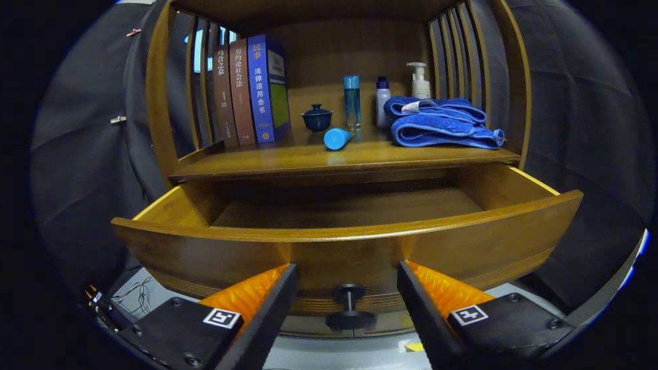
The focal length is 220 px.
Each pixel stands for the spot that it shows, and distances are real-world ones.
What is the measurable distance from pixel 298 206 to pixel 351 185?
130mm

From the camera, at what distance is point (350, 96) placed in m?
0.46

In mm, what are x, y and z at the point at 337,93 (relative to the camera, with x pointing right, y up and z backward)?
(19, 291, -551)

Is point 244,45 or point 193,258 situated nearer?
point 193,258

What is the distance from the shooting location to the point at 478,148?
0.907ft

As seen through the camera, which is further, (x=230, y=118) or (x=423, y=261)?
(x=230, y=118)

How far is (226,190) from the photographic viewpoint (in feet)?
1.41

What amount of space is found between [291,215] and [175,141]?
1000mm

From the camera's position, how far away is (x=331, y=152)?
12.38 inches

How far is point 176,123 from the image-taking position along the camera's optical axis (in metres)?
0.88

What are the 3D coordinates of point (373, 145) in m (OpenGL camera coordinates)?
(0.071, 0.072, -0.337)

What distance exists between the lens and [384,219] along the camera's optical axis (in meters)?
0.34

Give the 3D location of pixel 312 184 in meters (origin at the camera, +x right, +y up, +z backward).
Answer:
(-0.036, 0.002, -0.472)

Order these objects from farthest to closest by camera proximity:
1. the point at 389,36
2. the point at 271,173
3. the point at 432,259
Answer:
1. the point at 389,36
2. the point at 271,173
3. the point at 432,259

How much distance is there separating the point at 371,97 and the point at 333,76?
125 mm

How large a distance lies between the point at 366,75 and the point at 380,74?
3.9 cm

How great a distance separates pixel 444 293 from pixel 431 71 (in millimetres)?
611

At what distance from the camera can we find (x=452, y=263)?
0.14 m

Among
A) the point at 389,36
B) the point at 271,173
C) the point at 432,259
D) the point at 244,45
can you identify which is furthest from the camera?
the point at 389,36

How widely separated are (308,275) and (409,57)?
0.63 meters

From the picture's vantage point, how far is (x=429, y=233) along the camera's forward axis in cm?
12.9

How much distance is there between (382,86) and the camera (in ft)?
1.45
